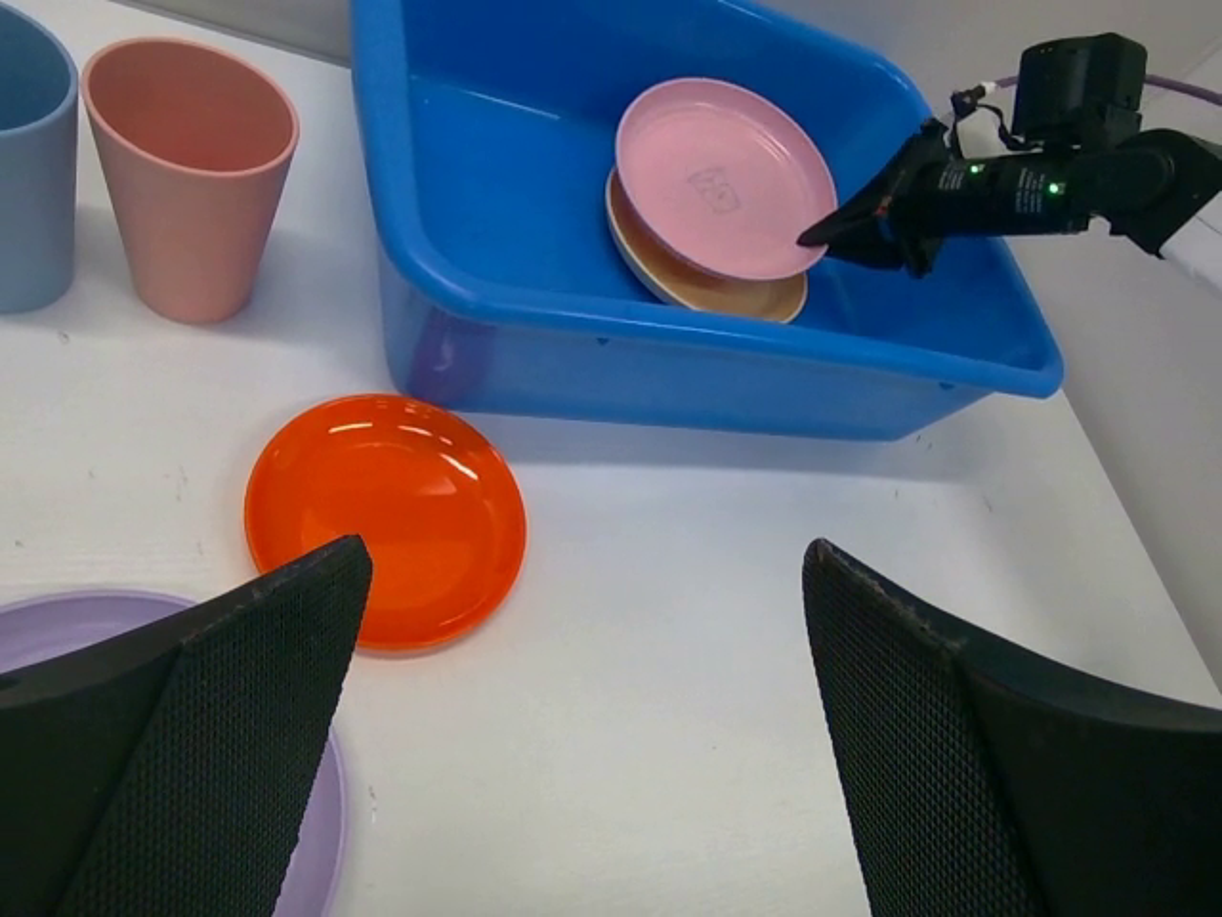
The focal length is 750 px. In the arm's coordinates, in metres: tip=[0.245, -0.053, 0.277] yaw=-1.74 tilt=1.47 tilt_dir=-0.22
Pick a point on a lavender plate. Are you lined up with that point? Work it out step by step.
Lavender plate: at (52, 625)
Going straight down, the gripper lands at: (348, 778)
Error right in the picture ~ -0.136 m
Error up in the picture ~ 0.049 m
Picture right, in the arm's axes = (cos(yaw), sin(yaw)) = (cos(-1.74), sin(-1.74)) = (-0.168, -0.986)
Picture up, in the arm's axes = (-sin(yaw), cos(yaw)) = (0.986, -0.168)
Move = error right * picture right + error up * picture up = -0.136 * (-0.168, -0.986) + 0.049 * (0.986, -0.168) = (0.071, 0.126) m
New position = tip + move = (0.245, -0.053) + (0.071, 0.126) = (0.316, 0.073) m
Length of the move = sqrt(0.071**2 + 0.126**2) = 0.145 m
Lined up (within 0.02 m)? 0.145 >= 0.02, so no
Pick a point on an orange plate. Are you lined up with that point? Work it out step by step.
Orange plate: at (388, 469)
Going straight down, the gripper lands at: (348, 778)
Error right in the picture ~ -0.011 m (measured parallel to the ground, though from here the point appears right of the landing spot)
Error up in the picture ~ 0.164 m
Picture right, in the arm's axes = (cos(yaw), sin(yaw)) = (cos(-1.74), sin(-1.74)) = (-0.168, -0.986)
Picture up, in the arm's axes = (-sin(yaw), cos(yaw)) = (0.986, -0.168)
Move = error right * picture right + error up * picture up = -0.011 * (-0.168, -0.986) + 0.164 * (0.986, -0.168) = (0.164, -0.017) m
New position = tip + move = (0.245, -0.053) + (0.164, -0.017) = (0.409, -0.070) m
Length of the move = sqrt(0.164**2 + (-0.017)**2) = 0.165 m
Lined up (within 0.02 m)? 0.165 >= 0.02, so no
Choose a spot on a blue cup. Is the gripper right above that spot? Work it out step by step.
Blue cup: at (35, 65)
Going straight down, the gripper lands at: (348, 778)
Error right in the picture ~ -0.206 m
Error up in the picture ~ 0.260 m
Picture right, in the arm's axes = (cos(yaw), sin(yaw)) = (cos(-1.74), sin(-1.74)) = (-0.168, -0.986)
Picture up, in the arm's axes = (-sin(yaw), cos(yaw)) = (0.986, -0.168)
Move = error right * picture right + error up * picture up = -0.206 * (-0.168, -0.986) + 0.260 * (0.986, -0.168) = (0.291, 0.159) m
New position = tip + move = (0.245, -0.053) + (0.291, 0.159) = (0.536, 0.106) m
Length of the move = sqrt(0.291**2 + 0.159**2) = 0.332 m
Lined up (within 0.02 m)? 0.332 >= 0.02, so no
